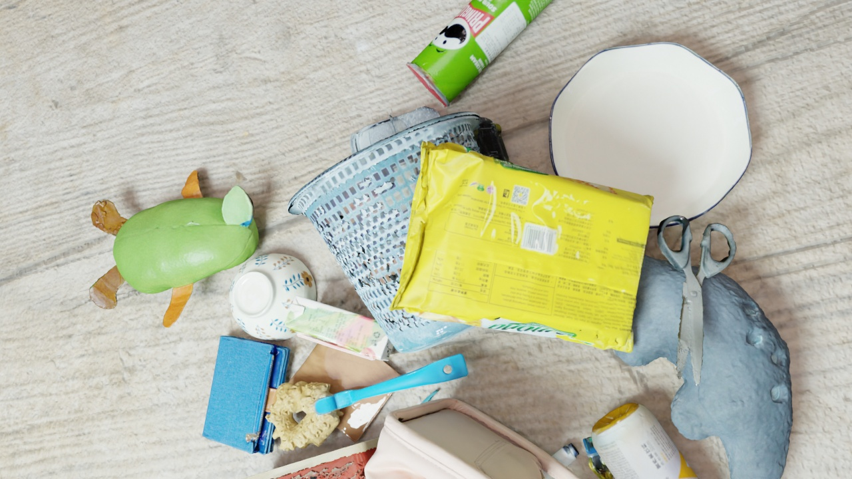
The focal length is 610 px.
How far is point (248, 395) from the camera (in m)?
0.748
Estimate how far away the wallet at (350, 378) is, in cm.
74.3
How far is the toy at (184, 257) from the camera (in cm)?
80.0
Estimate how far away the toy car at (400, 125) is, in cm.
75.7
